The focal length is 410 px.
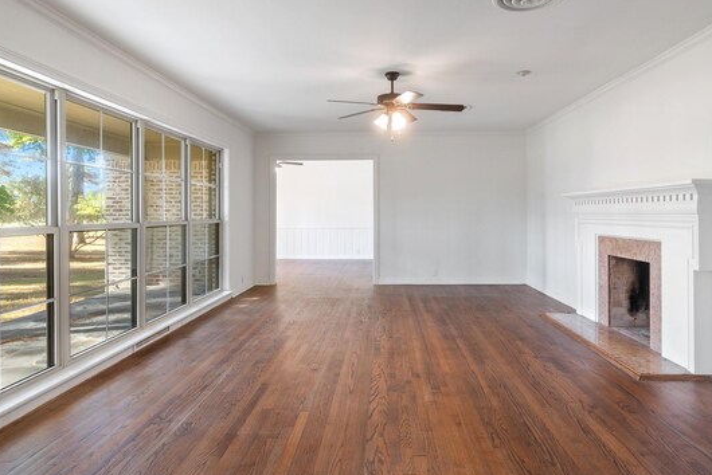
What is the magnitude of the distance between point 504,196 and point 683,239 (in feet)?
12.2

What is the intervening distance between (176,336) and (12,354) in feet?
5.00

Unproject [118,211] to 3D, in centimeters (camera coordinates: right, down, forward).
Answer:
(-207, -24, 372)

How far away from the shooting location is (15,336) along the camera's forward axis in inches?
108

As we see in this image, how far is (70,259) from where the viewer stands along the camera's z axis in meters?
3.11

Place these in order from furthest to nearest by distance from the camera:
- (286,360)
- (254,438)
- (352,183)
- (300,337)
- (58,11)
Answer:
(352,183) → (300,337) → (286,360) → (58,11) → (254,438)

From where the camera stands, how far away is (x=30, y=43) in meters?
2.55

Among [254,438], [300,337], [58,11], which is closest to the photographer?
[254,438]

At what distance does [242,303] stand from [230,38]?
11.4ft

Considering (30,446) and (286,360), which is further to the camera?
(286,360)

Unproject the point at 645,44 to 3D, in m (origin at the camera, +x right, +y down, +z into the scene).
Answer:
(2.26, -1.51, 3.00)

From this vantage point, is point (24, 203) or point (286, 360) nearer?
point (24, 203)

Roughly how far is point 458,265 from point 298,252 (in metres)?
5.29

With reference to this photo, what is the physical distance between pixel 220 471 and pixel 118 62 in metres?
3.12

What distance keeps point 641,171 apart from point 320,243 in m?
8.14

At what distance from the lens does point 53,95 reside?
9.55ft

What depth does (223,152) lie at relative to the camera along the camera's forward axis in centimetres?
571

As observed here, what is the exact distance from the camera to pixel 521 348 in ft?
11.7

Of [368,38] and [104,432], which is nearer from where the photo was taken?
[104,432]

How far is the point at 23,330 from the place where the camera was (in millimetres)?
2798

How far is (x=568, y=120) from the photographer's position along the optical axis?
193 inches

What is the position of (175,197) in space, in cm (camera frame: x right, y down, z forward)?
(-200, -45, 467)

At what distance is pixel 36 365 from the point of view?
2901mm
